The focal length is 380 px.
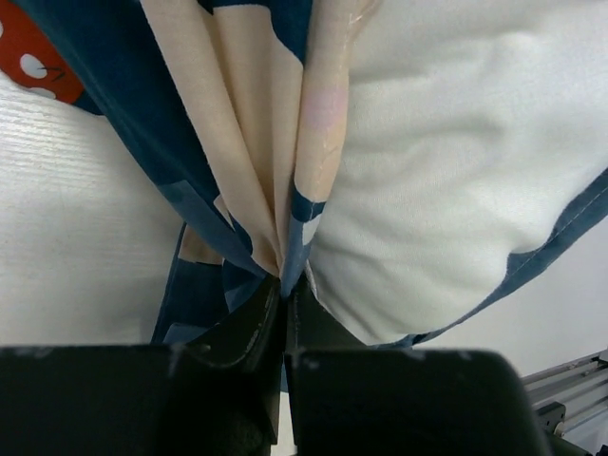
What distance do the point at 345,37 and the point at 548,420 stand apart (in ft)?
1.764

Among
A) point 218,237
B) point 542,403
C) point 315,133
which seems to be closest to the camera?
point 315,133

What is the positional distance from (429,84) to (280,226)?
63 mm

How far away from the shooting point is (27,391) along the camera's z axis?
0.032m

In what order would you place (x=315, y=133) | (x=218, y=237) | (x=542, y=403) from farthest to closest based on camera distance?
(x=542, y=403) > (x=218, y=237) > (x=315, y=133)

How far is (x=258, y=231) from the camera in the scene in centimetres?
12.6

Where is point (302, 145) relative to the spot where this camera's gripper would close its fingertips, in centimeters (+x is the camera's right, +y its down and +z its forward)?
(0.6, -4.2, -4.0)

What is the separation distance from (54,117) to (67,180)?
0.092ft

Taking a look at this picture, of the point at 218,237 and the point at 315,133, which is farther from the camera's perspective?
the point at 218,237

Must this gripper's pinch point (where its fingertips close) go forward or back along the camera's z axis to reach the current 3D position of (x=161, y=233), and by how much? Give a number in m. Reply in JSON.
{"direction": "forward", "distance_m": 0.048}

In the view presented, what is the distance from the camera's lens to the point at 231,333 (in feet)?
0.275

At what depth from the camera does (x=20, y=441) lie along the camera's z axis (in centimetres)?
3.0

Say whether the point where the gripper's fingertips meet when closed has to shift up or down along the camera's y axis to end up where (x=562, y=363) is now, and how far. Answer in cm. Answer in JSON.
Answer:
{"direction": "down", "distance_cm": 16.2}

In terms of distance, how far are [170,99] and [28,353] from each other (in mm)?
119

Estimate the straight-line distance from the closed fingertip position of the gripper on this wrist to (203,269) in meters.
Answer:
0.058

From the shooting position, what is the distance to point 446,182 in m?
0.121

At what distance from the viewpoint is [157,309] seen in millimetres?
201

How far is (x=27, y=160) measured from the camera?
0.163 metres

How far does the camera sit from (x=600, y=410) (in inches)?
22.95

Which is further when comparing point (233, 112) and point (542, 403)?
point (542, 403)

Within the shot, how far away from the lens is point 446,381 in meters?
0.032

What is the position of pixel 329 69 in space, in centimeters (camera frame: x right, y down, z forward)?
(0.8, -4.4, 10.2)

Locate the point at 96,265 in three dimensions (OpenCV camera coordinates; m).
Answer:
(-0.099, 0.017, 0.182)

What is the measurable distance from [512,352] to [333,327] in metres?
0.415

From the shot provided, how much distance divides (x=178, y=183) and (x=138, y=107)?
3.1 centimetres

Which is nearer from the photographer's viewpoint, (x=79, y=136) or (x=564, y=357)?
(x=79, y=136)

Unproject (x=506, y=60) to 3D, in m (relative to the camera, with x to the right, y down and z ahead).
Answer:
(0.061, -0.051, 0.110)
